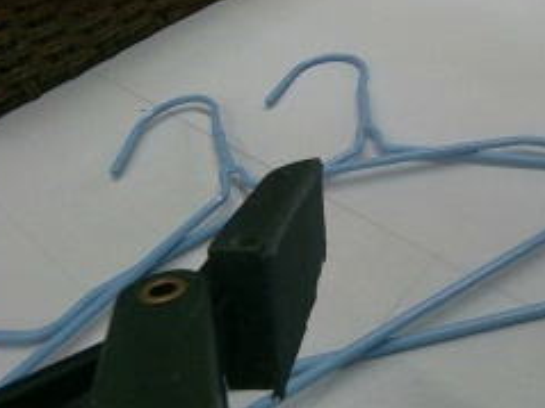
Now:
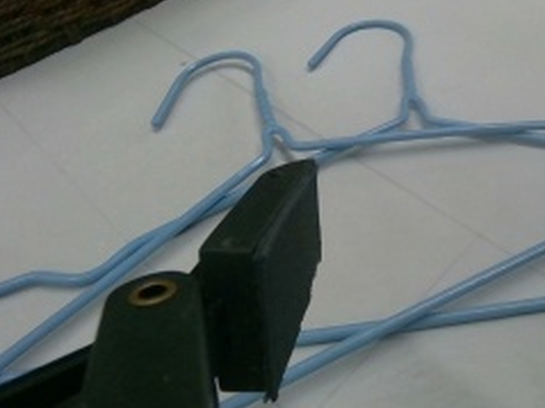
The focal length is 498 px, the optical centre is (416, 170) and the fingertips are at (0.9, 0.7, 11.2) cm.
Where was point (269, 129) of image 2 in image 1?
[227, 169]
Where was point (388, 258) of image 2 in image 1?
[347, 287]
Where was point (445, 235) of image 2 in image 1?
[403, 259]
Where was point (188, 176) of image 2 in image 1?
[147, 222]
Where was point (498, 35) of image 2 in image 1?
[450, 59]
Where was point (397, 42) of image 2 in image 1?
[353, 73]
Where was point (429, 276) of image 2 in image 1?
[388, 301]
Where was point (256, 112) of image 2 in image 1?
[214, 153]
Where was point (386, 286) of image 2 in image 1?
[346, 314]
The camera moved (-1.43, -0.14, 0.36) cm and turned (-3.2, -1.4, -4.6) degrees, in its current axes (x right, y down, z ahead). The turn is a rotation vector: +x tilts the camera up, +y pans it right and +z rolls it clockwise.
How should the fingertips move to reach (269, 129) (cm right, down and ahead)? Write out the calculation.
Match in image 1: (227, 169)
Lens distortion: small
With the camera's turn undone = (227, 169) rotated by (3.2, 1.4, 4.6) degrees = (242, 127)
Parallax in x = 242 − 269 = -27 px
Pixels from centre = 242 − 416 = -174 px
Depth = (focal length × move right − pixels from centre × move ahead) / parallax = (498 × (-1.43) − (-174) × 0.36) / (-27) = (-712.14 − (-62.64)) / (-27) = -649.5 / (-27) = 24.1 cm
Right of the camera = (x − centre x) × depth / focal length = (269 − 416) × 24.1 / 498 = -7.1 cm
Down from the camera = (y − centre y) × depth / focal length = (129 − 170) × 24.1 / 498 = -2.0 cm
From the fingertips = (right, down, depth) − fingertips = (-7.1, -2.0, 24.1) − (0.9, 0.7, 11.2) = (-8.0, -2.7, 12.9) cm
Would closing now pinch that exact spot? no
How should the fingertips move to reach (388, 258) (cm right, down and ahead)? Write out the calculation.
Match in image 1: (347, 287)
Lens distortion: small
With the camera's turn undone = (347, 287) rotated by (3.2, 1.4, 4.6) degrees = (352, 252)
Parallax in x = 352 − 388 = -36 px
Pixels from centre = 352 − 416 = -64 px
Depth = (focal length × move right − pixels from centre × move ahead) / parallax = (498 × (-1.43) − (-64) × 0.36) / (-36) = (-712.14 − (-23.04)) / (-36) = -689.1 / (-36) = 19.1 cm
Right of the camera = (x − centre x) × depth / focal length = (388 − 416) × 19.1 / 498 = -1.1 cm
Down from the camera = (y − centre y) × depth / focal length = (258 − 170) × 19.1 / 498 = 3.4 cm
From the fingertips = (right, down, depth) − fingertips = (-1.1, 3.4, 19.1) − (0.9, 0.7, 11.2) = (-2.0, 2.7, 7.9) cm
Would closing now pinch that exact spot? no
